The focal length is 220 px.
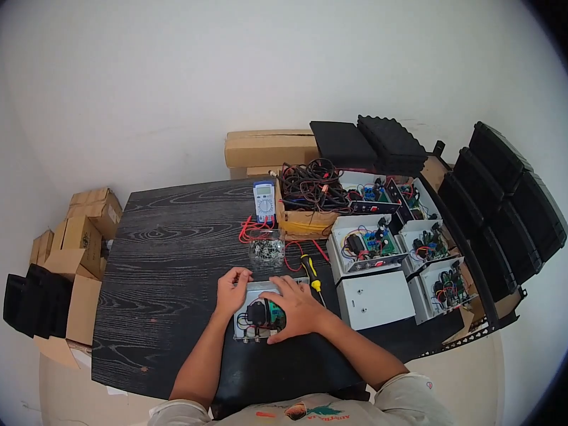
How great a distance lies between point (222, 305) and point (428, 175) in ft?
3.271

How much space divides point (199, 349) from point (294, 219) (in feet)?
1.384

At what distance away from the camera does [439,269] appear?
536mm

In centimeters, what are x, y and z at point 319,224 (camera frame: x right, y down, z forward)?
(10.4, 3.3, 62.6)

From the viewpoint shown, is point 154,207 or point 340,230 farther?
point 154,207

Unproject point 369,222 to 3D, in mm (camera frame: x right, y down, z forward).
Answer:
(263, 30, 631)

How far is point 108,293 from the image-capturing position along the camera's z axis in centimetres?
47.8

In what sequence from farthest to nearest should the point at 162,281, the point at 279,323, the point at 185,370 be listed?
the point at 162,281, the point at 279,323, the point at 185,370

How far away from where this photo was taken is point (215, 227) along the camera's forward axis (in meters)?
0.694

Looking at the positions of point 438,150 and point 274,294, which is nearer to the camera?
point 274,294

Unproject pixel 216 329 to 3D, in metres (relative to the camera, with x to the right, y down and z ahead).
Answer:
(-0.151, 0.273, 0.436)

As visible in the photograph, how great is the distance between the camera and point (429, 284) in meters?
0.511

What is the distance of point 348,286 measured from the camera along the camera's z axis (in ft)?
1.729

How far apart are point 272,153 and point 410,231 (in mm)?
705

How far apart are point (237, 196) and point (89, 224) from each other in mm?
1092

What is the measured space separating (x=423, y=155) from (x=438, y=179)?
0.898 ft

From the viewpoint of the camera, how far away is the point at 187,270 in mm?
586

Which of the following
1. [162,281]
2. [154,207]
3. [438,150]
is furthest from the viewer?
[438,150]

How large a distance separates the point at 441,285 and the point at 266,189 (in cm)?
62.9

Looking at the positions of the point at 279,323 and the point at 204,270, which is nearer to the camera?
the point at 279,323

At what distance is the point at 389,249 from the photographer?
0.585 metres

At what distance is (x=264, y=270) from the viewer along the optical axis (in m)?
0.611

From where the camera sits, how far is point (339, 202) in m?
0.588
